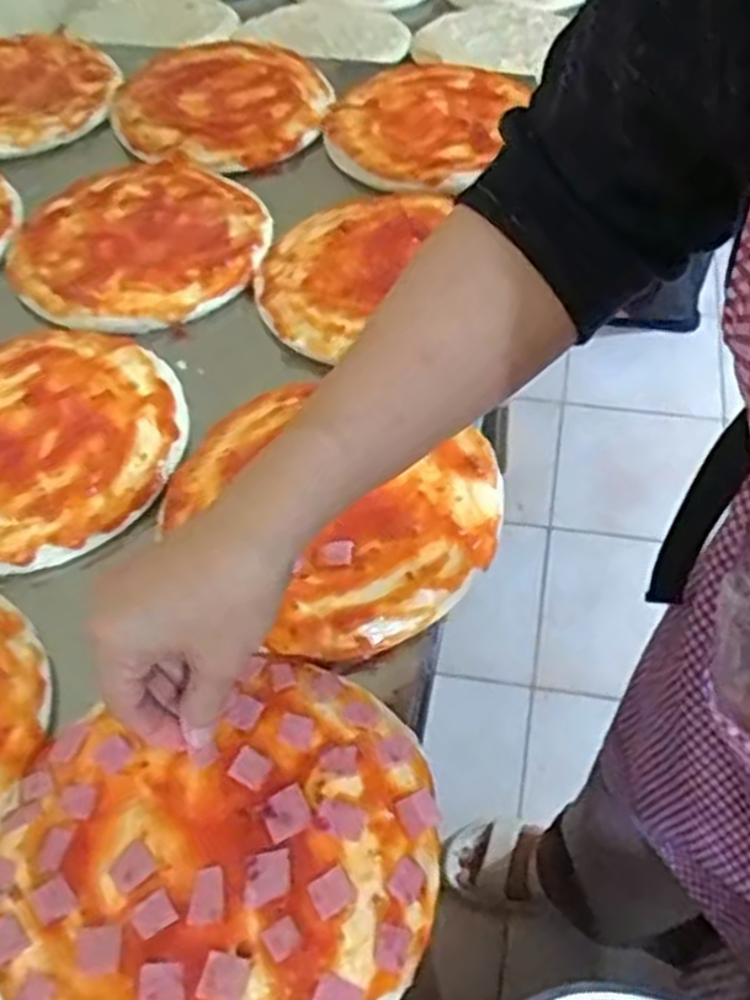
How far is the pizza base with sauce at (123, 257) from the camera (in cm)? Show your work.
Edge pixels: (14, 291), (265, 207)
True size ≈ 21.3 cm
Size in pixels = √((265 − 14)² + (291 − 207)²) = 265 px
Focal length ≈ 900 px
Distance = focal length × true size / size in pixels = 900 × 21.3 / 265 = 72.3 cm
